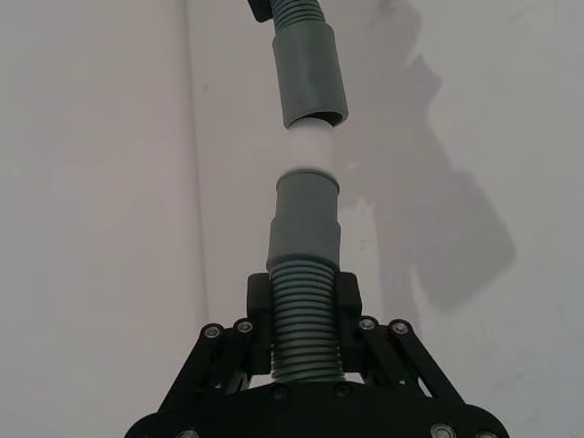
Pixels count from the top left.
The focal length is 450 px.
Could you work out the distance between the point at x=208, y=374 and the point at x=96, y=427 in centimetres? 37.0 centimeters
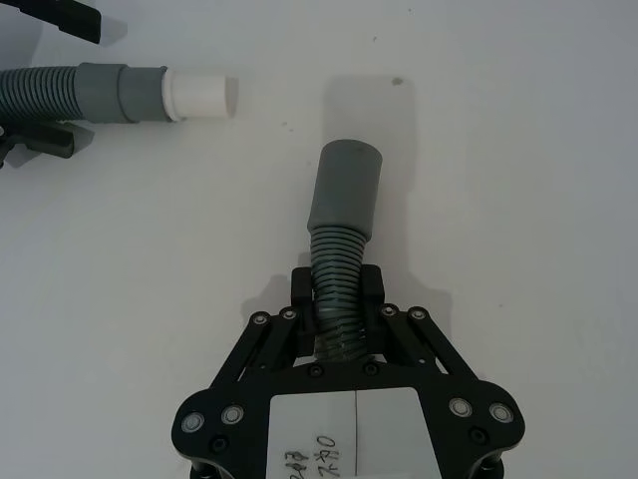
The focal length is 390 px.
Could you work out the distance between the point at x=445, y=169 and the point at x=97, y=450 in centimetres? 21.5 centimeters
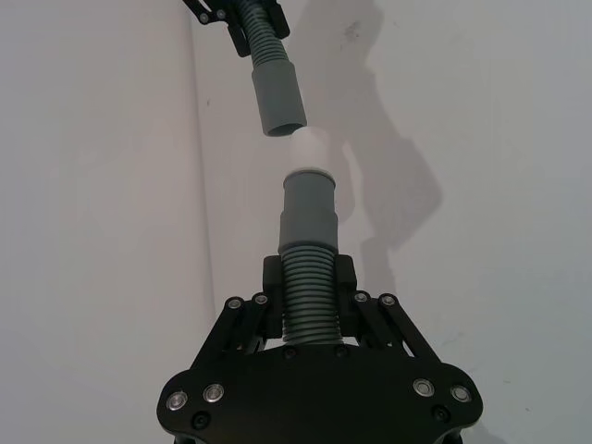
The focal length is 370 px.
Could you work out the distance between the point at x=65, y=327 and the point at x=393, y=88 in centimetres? 40.7 centimeters
